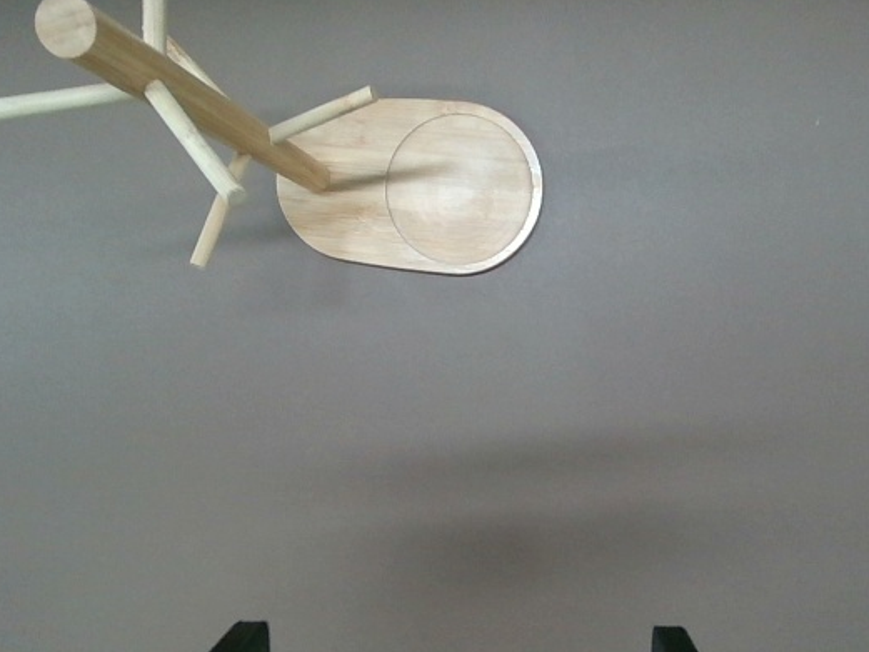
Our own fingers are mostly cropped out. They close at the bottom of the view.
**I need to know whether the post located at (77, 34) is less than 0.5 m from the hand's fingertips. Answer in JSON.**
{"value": true}

